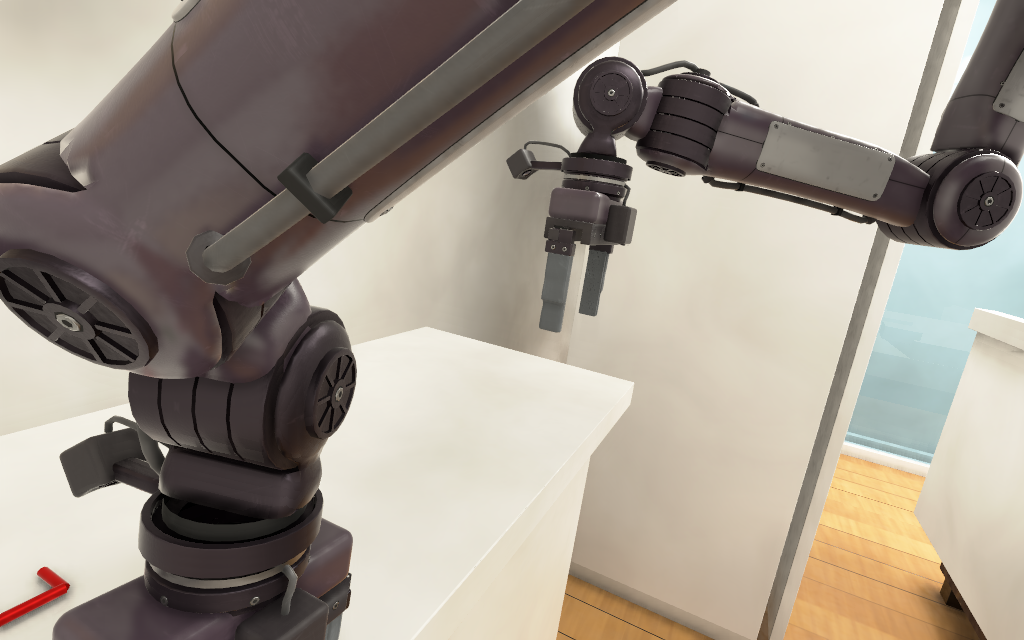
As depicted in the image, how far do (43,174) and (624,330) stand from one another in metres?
1.33

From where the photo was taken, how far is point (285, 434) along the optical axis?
0.18 metres

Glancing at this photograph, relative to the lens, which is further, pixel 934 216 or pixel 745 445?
pixel 745 445

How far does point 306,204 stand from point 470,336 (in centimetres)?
187.5

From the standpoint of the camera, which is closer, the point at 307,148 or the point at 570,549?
the point at 307,148

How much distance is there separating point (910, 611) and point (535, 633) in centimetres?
145.3

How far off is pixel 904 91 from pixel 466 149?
1.33 meters

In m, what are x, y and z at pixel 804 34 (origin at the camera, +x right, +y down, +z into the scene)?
(0.647, -0.631, 1.106)

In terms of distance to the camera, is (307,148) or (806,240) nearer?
(307,148)

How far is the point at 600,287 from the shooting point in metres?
0.57

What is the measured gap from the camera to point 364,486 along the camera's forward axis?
21.21 inches

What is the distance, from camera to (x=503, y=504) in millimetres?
542

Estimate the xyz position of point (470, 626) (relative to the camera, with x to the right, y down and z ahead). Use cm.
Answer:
(-5.1, 37.5, 61.1)

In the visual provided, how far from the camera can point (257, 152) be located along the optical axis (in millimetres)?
98

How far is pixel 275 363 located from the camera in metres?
0.18

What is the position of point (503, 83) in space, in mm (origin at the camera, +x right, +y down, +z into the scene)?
(-2, -42, 90)

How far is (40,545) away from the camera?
39.9cm

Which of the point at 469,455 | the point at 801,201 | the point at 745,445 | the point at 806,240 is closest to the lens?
the point at 801,201

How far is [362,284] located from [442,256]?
1.244ft

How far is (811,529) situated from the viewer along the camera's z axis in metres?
1.25

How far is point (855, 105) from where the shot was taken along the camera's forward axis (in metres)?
1.08

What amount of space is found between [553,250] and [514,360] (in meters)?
0.62

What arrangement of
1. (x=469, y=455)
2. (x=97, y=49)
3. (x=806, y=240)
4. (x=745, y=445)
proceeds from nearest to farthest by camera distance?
1. (x=469, y=455)
2. (x=97, y=49)
3. (x=806, y=240)
4. (x=745, y=445)
